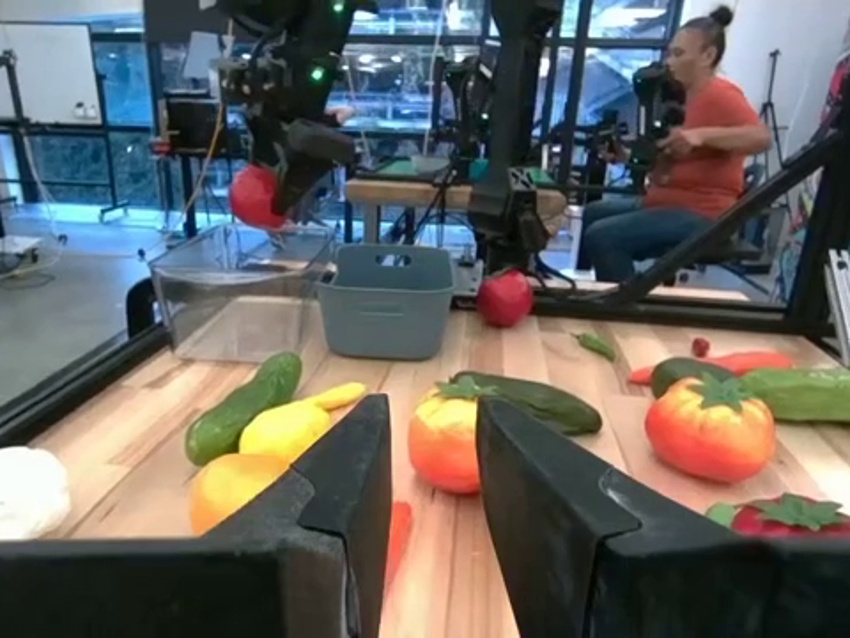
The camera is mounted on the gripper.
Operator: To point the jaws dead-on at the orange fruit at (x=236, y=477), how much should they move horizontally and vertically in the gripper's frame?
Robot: Left by 91 millimeters and down by 132 millimeters
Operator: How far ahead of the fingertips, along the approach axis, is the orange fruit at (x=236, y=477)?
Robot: 172 millimeters
